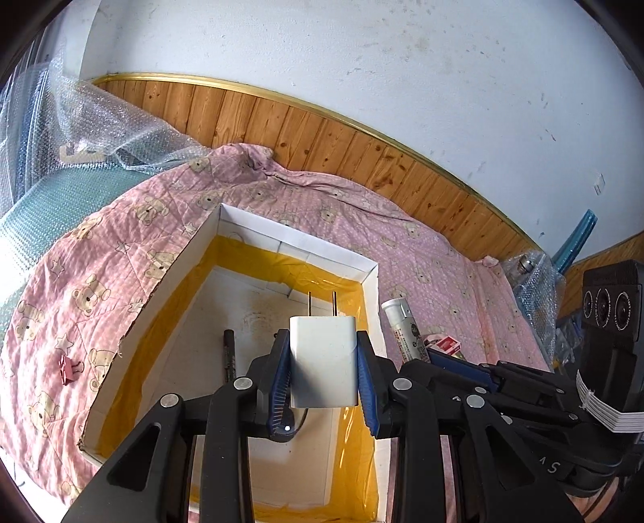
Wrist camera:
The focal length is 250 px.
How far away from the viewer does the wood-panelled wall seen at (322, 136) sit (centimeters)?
58.3
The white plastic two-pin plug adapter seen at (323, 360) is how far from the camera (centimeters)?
10.5
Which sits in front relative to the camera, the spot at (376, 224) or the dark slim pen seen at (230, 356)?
dark slim pen seen at (230, 356)
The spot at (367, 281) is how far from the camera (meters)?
0.335
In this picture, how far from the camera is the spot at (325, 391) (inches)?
4.0
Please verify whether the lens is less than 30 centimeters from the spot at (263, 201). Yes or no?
no
